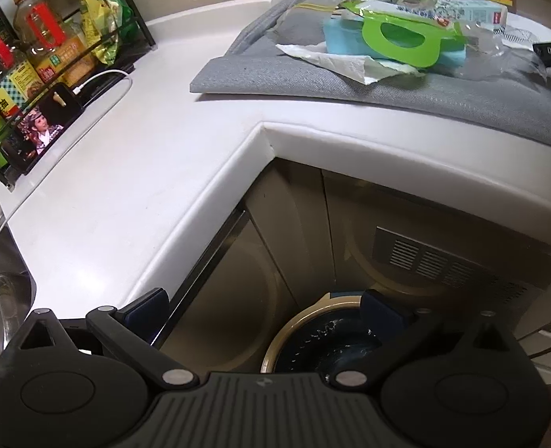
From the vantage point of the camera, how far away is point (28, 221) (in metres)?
0.284

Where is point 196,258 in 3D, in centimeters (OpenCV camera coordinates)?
(-6.3, 2.8, 23.1)

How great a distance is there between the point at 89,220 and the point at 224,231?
0.435ft

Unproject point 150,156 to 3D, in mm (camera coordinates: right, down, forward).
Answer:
(-123, -67, 270)

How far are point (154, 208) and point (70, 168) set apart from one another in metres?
0.202

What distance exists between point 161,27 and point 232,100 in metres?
0.377

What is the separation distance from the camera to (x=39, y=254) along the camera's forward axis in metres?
0.240

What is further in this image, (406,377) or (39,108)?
(39,108)

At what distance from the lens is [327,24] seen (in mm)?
236

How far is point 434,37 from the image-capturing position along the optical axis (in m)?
0.173

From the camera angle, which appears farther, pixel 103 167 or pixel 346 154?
pixel 103 167

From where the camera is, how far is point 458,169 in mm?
177

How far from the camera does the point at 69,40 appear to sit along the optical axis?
0.359 meters

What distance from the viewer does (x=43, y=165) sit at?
0.359 m

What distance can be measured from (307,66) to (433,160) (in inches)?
5.56

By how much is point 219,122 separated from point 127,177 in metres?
0.105

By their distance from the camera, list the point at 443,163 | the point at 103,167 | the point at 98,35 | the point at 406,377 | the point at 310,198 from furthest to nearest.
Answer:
the point at 98,35 > the point at 310,198 > the point at 103,167 > the point at 443,163 > the point at 406,377

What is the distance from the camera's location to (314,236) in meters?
0.428

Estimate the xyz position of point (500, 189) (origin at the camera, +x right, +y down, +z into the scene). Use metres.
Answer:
(0.157, -0.023, 0.162)

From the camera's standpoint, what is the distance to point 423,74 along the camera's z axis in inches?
8.21

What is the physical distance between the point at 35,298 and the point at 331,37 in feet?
1.246

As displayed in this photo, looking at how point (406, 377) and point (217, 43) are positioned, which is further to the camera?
point (217, 43)

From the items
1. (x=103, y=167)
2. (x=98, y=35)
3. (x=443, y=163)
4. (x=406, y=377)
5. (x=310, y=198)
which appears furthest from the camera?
(x=98, y=35)
